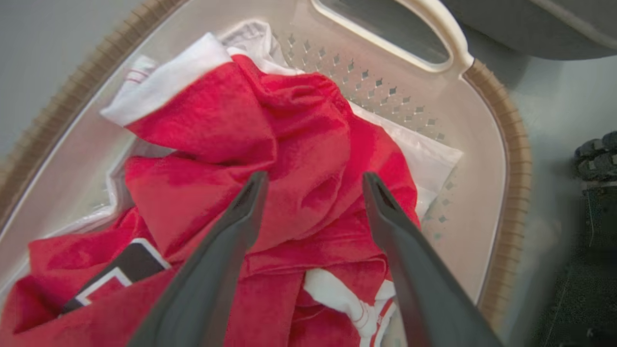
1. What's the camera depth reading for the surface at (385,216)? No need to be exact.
I'd estimate 80 millimeters.
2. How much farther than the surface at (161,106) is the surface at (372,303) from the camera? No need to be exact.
Looks like 25 millimeters.
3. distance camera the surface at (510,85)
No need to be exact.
326 millimeters, roughly.
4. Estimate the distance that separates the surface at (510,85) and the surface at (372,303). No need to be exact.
Just about 368 millimeters.
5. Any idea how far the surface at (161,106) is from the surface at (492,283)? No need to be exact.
195 millimeters
